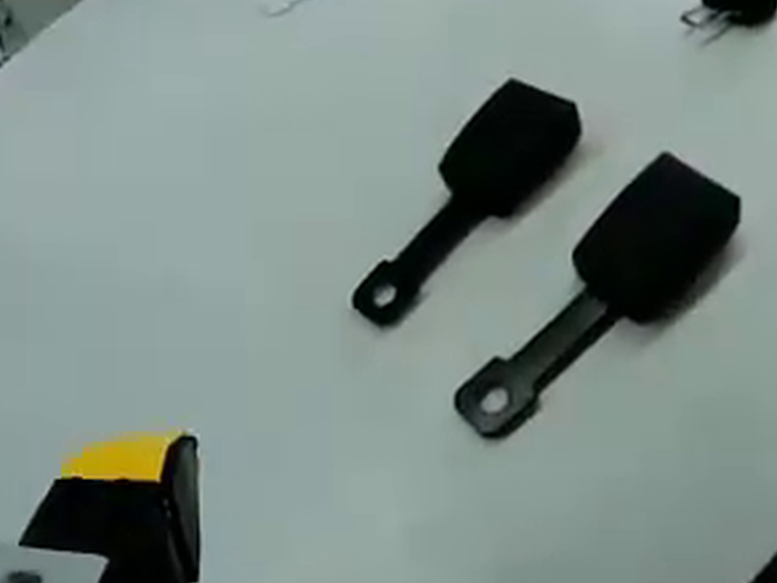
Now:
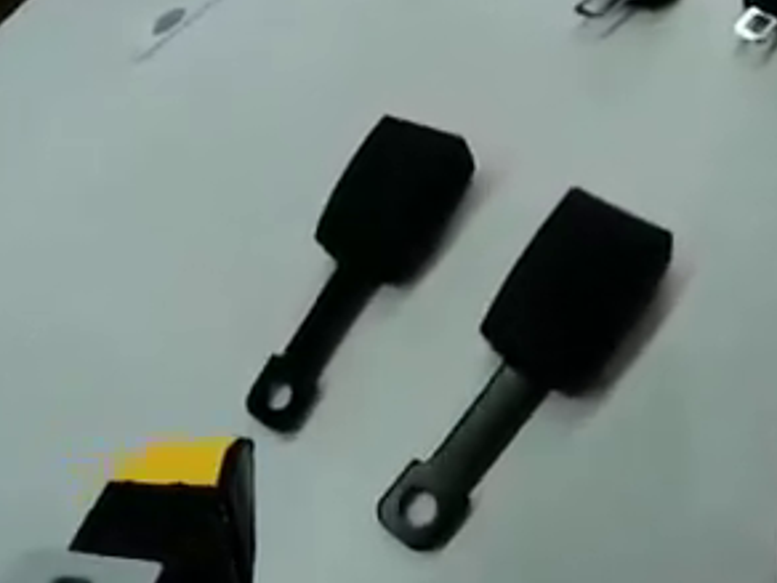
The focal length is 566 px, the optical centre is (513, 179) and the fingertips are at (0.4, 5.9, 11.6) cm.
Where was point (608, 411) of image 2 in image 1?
[670, 341]
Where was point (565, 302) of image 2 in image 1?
[645, 240]
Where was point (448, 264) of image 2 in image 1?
[548, 206]
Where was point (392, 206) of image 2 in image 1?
[507, 153]
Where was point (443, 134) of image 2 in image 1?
[558, 99]
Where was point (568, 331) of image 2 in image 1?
[644, 270]
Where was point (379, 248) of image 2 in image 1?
[490, 186]
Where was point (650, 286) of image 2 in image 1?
[719, 241]
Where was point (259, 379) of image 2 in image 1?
[368, 278]
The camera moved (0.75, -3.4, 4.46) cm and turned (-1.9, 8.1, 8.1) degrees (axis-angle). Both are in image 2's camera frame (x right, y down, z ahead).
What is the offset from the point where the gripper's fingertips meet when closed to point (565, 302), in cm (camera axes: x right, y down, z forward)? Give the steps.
In image 1: (645, 240)
Lens distortion: small
With the camera's turn undone = (645, 240) rotated by (1.9, -8.1, -8.1) degrees = (569, 207)
Shift in y = 207 - 302 = -95 px
Pixels from centre = 207 - 179 = 28 px
Depth = (focal length · move down - pixels from centre · move ahead) / shift = (566 · (-3.4) - 28 · 4.46) / (-95) = (-1924.4 - 124.88) / (-95) = -2049.28 / (-95) = 21.6 cm
Right of the camera = (x - centre x) · depth / focal length = (565 - 513) · 21.6 / 566 = 2.0 cm
Down from the camera = (y - centre y) · depth / focal length = (302 - 179) · 21.6 / 566 = 4.7 cm
Offset = (right, down, depth) - fingertips = (2.0, 4.7, 21.6) - (0.4, 5.9, 11.6) = (1.6, -1.2, 10.0) cm
If I closed now, would that point be between the fingertips? no
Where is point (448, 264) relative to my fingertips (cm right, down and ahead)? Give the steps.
In image 1: (548, 206)
Lens distortion: small
With the camera's turn undone = (548, 206) rotated by (1.9, -8.1, -8.1) degrees = (470, 188)
Shift in y = 188 - 264 = -76 px
Pixels from centre = 188 - 179 = 9 px
Depth = (focal length · move down - pixels from centre · move ahead) / shift = (566 · (-3.4) - 9 · 4.46) / (-76) = (-1924.4 - 40.14) / (-76) = -1964.54 / (-76) = 25.8 cm
Right of the camera = (x - centre x) · depth / focal length = (448 - 513) · 25.8 / 566 = -3.0 cm
Down from the camera = (y - centre y) · depth / focal length = (264 - 179) · 25.8 / 566 = 3.9 cm
Offset = (right, down, depth) - fingertips = (-3.0, 3.9, 25.8) - (0.4, 5.9, 11.6) = (-3.4, -2.0, 14.2) cm
If I closed now, would that point be between the fingertips? no
